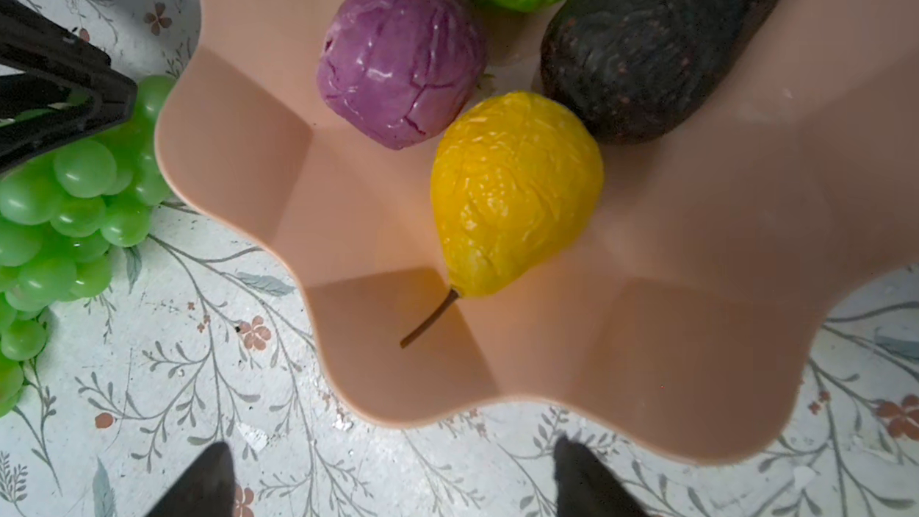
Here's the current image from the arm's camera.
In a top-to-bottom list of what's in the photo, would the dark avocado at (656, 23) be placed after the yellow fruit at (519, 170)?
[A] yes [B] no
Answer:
B
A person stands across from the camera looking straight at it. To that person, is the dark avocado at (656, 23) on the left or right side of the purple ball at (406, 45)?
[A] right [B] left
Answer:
B
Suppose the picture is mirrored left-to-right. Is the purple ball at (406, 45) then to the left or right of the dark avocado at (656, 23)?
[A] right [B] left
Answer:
A
